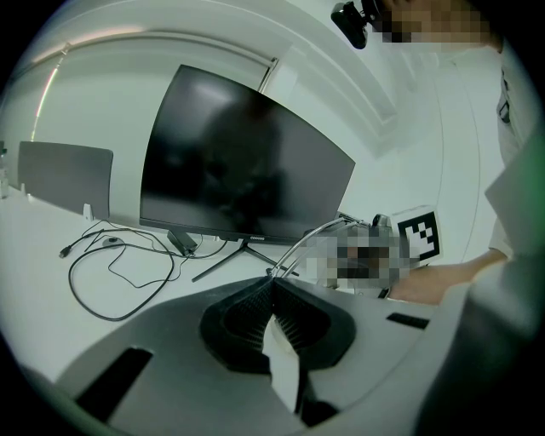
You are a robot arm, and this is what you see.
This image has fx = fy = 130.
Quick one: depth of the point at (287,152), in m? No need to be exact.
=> 0.30
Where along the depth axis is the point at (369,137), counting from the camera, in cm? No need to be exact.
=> 74
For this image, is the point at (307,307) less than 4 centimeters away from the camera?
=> No
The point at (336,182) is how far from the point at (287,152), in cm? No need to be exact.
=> 23
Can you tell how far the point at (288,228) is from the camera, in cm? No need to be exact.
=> 40
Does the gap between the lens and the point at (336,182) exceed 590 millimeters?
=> No
